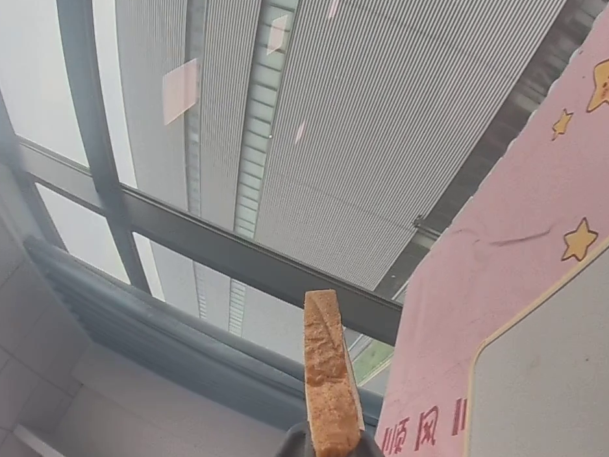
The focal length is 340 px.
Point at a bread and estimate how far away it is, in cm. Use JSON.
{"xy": [333, 382], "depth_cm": 9.1}
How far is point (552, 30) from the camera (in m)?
0.587
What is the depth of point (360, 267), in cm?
140.1
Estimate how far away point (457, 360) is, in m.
0.346
